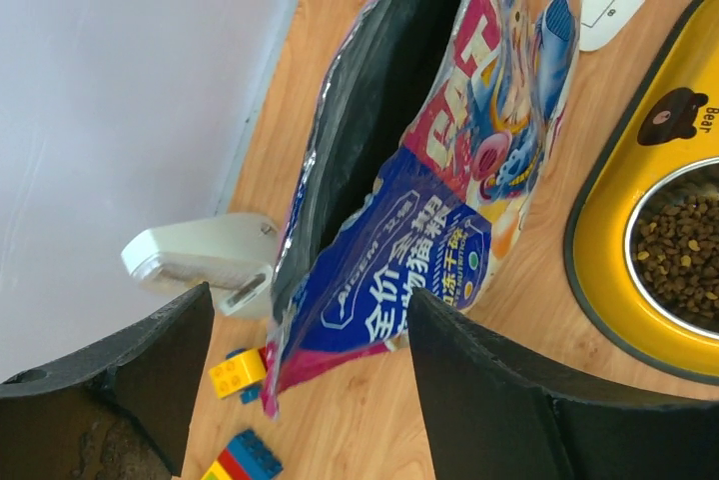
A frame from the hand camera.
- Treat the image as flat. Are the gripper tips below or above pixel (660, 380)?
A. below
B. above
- B
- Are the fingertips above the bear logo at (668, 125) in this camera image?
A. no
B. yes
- A
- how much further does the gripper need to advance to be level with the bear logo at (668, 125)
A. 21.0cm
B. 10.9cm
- A
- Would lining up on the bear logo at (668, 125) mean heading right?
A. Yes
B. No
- A
